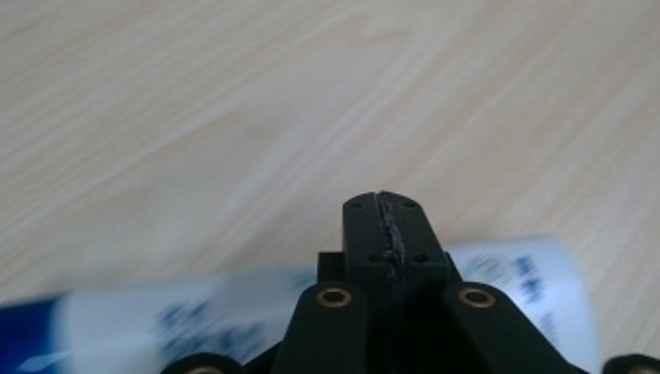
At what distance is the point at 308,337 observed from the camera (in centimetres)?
6.1

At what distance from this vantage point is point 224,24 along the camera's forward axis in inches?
7.75

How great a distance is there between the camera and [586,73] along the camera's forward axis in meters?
0.206

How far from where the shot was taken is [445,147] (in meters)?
0.183

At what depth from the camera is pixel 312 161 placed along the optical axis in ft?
0.573

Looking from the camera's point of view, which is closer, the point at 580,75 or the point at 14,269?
the point at 14,269

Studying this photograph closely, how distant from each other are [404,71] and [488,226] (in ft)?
0.261

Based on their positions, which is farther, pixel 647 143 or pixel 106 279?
pixel 647 143

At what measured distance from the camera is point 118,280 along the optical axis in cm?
15.1

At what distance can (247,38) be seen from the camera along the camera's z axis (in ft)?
0.640

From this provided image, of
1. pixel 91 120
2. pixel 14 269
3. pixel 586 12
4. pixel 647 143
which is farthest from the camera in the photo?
pixel 586 12

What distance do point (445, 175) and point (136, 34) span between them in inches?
5.84

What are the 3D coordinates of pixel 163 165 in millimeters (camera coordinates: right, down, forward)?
(-65, -8, 168)

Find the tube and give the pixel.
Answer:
(124, 343)

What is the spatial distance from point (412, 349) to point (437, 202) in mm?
102

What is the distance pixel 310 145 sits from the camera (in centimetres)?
17.8

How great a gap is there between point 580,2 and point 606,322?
0.165 meters

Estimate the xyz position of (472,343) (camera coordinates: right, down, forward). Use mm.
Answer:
(20, 22, 59)
